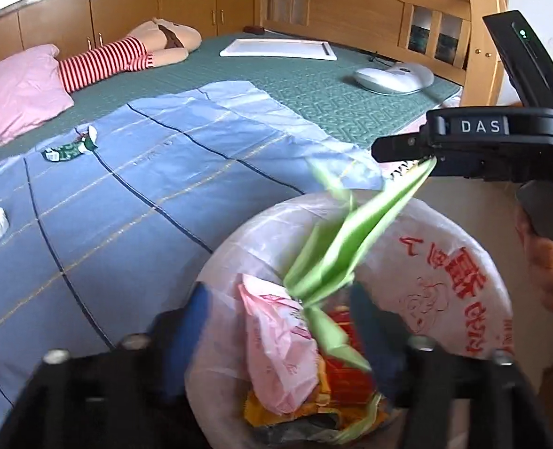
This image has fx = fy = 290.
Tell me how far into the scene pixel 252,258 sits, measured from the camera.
0.271 m

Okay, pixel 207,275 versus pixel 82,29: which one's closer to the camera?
pixel 207,275

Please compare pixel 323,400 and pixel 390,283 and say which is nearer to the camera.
pixel 323,400

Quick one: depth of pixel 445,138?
0.127 m

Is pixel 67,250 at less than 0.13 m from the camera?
nope

